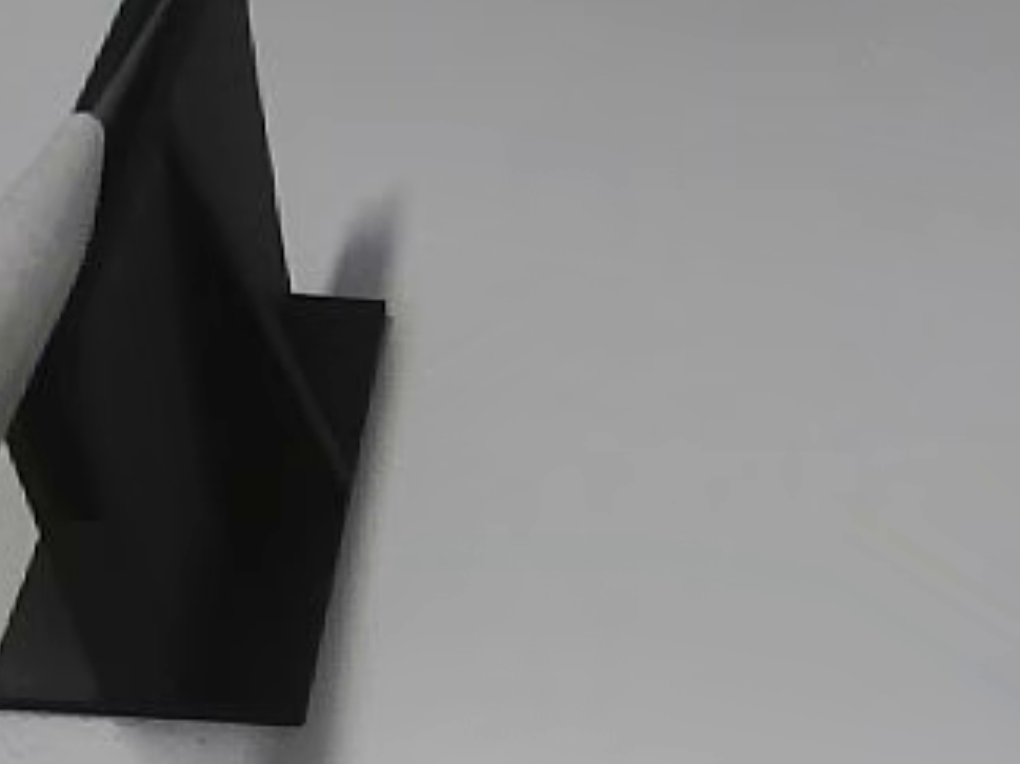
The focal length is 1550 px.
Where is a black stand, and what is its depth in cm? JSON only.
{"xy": [187, 421], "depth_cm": 36.3}
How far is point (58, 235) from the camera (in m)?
0.281
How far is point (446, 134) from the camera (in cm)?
53.4
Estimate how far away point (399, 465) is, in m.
0.439
